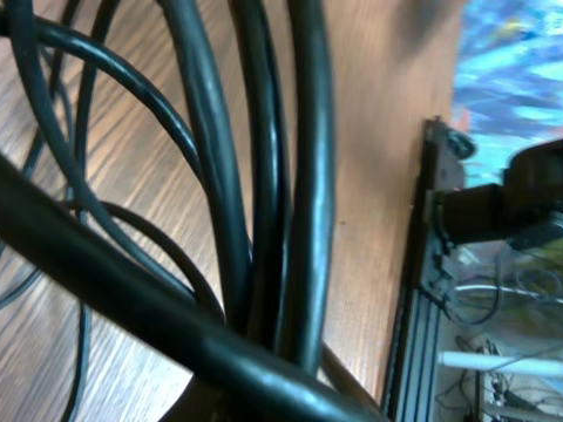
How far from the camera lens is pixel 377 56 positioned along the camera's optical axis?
1.574 ft

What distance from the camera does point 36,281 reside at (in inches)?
7.83

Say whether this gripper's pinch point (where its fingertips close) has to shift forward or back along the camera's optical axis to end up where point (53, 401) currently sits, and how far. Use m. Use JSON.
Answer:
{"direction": "forward", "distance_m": 0.099}

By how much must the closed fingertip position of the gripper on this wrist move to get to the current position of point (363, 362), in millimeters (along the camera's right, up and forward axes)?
(82, -108, 266)

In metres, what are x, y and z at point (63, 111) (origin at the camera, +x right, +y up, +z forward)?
(-0.133, 0.061, 0.224)

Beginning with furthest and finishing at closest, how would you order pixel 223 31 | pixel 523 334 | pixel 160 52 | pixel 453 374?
1. pixel 453 374
2. pixel 523 334
3. pixel 223 31
4. pixel 160 52

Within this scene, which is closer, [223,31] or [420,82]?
[223,31]

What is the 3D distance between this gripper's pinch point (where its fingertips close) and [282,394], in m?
0.045

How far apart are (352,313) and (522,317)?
1.366 metres

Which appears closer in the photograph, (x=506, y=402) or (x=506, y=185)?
(x=506, y=185)

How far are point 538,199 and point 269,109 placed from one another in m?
0.358

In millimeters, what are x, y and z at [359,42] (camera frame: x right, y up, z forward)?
(92, 200, 459)

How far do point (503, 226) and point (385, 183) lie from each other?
12.3 cm

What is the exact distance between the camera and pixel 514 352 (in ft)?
4.849

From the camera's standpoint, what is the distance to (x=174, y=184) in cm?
26.5

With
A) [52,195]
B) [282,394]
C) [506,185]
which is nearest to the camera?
[282,394]

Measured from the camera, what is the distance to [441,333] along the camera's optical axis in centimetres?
42.1

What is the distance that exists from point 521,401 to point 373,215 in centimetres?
241.0

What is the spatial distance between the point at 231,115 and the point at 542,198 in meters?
0.279

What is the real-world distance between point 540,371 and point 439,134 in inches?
50.24

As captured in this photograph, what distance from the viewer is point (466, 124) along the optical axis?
1.063 m

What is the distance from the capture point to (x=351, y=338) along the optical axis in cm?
35.7

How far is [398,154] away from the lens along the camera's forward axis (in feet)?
1.545

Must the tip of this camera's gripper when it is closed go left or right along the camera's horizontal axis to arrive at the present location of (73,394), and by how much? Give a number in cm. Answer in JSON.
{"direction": "left", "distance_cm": 10.7}

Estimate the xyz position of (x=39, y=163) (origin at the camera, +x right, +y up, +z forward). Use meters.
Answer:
(-0.139, 0.027, 0.210)

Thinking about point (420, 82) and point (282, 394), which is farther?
point (420, 82)

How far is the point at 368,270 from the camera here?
0.392 metres
